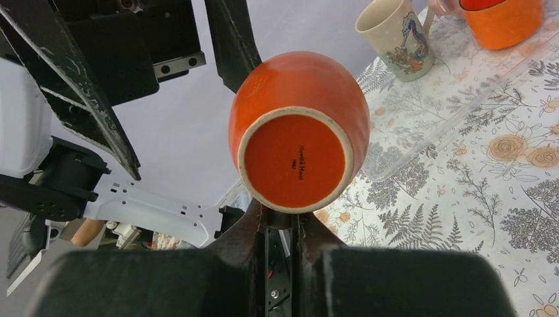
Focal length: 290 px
pixel (37,39) range from camera ... 119 mm
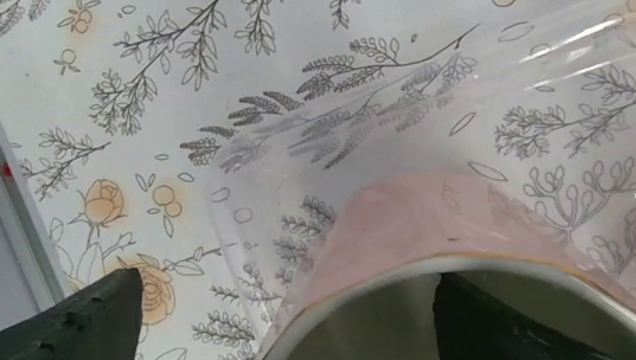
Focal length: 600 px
pixel (187,106) range from camera ... 221 mm
